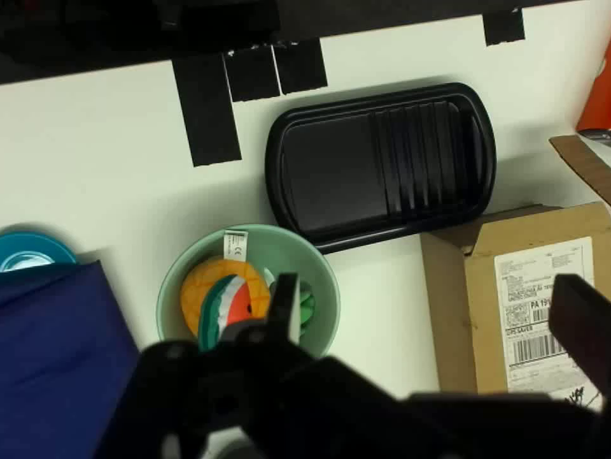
Looking at the watermelon at pixel column 221, row 312 and the black tray at pixel column 331, row 179, the camera sits closer to the watermelon.
Looking at pixel column 50, row 41 and pixel column 318, row 63, the camera sits closer to pixel column 318, row 63.
Looking at pixel column 509, row 158 and pixel column 143, row 80, the camera sits closer to pixel column 143, row 80.
Pixel column 588, row 78 is at a depth of 542 mm.
A straight line from pixel column 49, row 232 to the black tray at pixel column 331, row 179 would be 288 mm long.
The camera depth at pixel column 49, row 232 is 479 mm.
Pixel column 553, row 120 is at a depth of 545 mm.
The real-world distance between pixel column 50, row 41 and the watermelon at pixel column 221, row 312 is approximately 910 mm.
